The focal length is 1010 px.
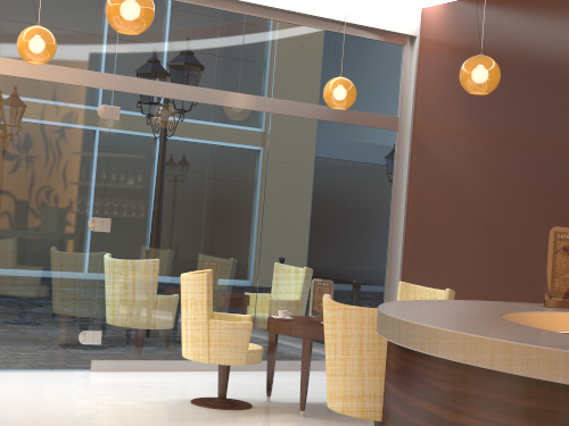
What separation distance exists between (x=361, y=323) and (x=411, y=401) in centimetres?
204

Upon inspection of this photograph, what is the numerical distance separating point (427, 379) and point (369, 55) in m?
7.10

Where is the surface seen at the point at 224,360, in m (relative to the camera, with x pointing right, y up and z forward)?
(-0.44, -1.10, 7.49)

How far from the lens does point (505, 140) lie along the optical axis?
938 centimetres

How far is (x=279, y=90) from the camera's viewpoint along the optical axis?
9.79 metres

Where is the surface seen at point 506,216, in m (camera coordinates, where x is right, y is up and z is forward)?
(2.02, -0.03, 9.30)

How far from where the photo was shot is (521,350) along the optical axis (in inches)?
125

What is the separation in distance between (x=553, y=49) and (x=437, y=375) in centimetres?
601

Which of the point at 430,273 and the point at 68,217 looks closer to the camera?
the point at 68,217

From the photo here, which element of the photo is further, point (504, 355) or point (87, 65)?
point (87, 65)

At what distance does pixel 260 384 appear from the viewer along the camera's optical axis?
29.4 feet

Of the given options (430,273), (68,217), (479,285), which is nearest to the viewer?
(68,217)

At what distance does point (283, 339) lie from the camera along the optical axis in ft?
32.5

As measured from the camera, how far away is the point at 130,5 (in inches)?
232

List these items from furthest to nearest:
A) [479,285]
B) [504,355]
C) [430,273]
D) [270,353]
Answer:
[430,273] > [479,285] > [270,353] > [504,355]

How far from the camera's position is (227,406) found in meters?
7.70

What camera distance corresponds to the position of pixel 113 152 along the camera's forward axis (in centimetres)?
891

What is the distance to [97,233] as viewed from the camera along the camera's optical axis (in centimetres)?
885

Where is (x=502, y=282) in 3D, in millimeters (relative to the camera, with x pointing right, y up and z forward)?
(1978, -630, 9287)

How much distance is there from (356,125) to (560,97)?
2.22 meters

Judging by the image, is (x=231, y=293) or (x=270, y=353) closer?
(x=270, y=353)

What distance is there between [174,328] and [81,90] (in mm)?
2337

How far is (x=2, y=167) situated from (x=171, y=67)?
182cm
